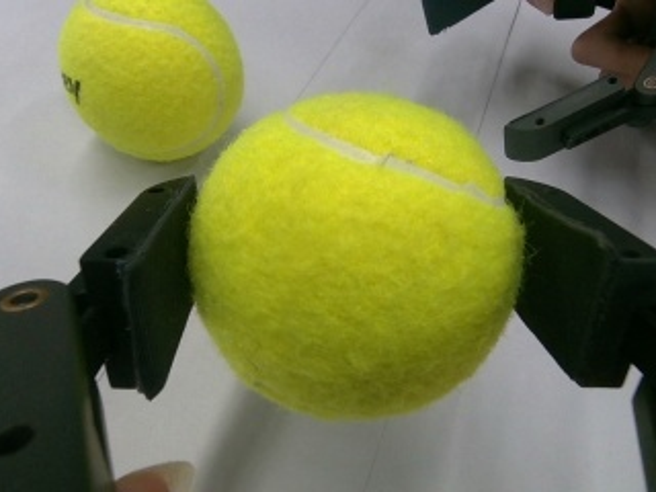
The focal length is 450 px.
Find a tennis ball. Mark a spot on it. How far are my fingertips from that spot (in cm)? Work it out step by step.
Where the fingertips would meet: pixel (359, 254), depth ≈ 11.2 cm
Tennis ball: pixel (357, 228), depth ≈ 7.5 cm
Ahead = object depth − fingertip depth = 7.5 − 11.2 = -3.7 cm
Right of the fingertips ≈ -0.3 cm
Down from the fingertips ≈ -0.5 cm
Total distance = √(ahead² + right² + down²) = √((-3.7)² + (-0.3)² + (-0.5)²) = 3.7 cm
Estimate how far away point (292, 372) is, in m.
0.08
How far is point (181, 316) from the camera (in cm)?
9.6
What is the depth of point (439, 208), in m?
0.08
